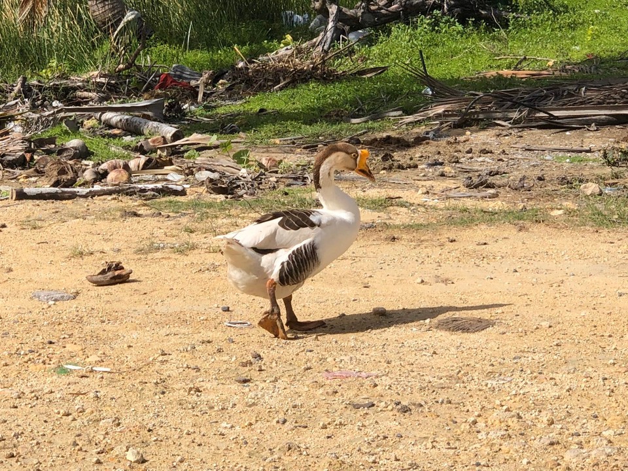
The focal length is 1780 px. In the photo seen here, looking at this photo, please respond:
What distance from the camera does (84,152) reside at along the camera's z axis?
23.5 metres

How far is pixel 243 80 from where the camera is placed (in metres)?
33.7

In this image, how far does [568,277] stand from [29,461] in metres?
6.31

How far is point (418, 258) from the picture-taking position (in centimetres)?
1405

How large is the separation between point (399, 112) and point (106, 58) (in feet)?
32.5

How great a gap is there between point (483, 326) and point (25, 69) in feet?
86.7

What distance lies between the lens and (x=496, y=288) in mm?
12414

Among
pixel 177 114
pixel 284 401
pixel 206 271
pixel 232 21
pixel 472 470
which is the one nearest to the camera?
pixel 472 470

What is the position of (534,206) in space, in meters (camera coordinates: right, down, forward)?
(2.14, -0.28, 17.27)

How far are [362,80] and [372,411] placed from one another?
23671 millimetres

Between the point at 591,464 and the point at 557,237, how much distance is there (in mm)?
8130

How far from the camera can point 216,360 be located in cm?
974

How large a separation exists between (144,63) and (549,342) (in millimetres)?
26650

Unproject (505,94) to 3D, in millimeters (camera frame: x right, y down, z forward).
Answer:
(2733, -2013, 25359)

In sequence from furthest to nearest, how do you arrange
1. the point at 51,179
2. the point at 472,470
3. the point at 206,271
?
the point at 51,179, the point at 206,271, the point at 472,470

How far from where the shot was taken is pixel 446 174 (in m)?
20.5

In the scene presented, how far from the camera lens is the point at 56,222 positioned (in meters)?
17.0

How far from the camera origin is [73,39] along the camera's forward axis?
3587cm

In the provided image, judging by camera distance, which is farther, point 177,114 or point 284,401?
point 177,114

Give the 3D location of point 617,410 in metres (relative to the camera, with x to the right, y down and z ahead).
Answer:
(1.37, 0.79, 8.03)

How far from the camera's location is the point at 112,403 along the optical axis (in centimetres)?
848

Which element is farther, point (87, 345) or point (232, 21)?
point (232, 21)

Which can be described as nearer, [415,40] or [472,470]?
[472,470]
